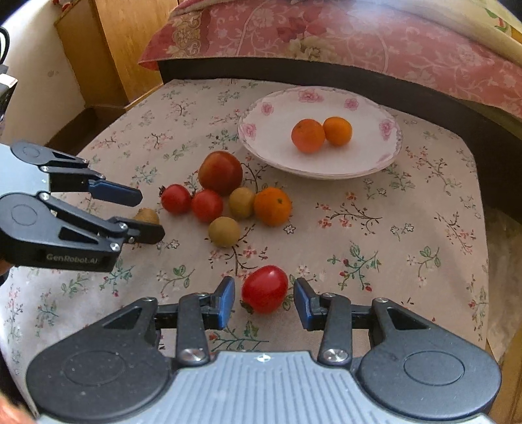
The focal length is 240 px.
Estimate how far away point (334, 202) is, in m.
0.221
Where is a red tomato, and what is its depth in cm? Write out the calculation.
Position in the image: (265, 287)
Edge pixels: (250, 306), (282, 270)
Apparent size = sqrt((282 - 250)^2 + (306 - 270)^2) = 48 px
Real size ≈ 2.9 cm
Distance from the camera = focal length * real size / apparent size = 240 * 2.9 / 48 = 14.5 cm
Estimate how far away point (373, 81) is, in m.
0.289
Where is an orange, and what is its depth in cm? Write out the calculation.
Position in the image: (272, 205)
Edge pixels: (257, 194), (287, 218)
Apparent size = sqrt((287 - 257)^2 + (218 - 194)^2) = 38 px
Real size ≈ 3.3 cm
Distance from the camera = focal length * real size / apparent size = 240 * 3.3 / 38 = 20.8 cm
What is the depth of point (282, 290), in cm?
14.3
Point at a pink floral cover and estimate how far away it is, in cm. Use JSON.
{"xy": [385, 40], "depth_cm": 23.7}
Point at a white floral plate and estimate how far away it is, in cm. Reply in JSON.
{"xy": [265, 127], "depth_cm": 28.0}
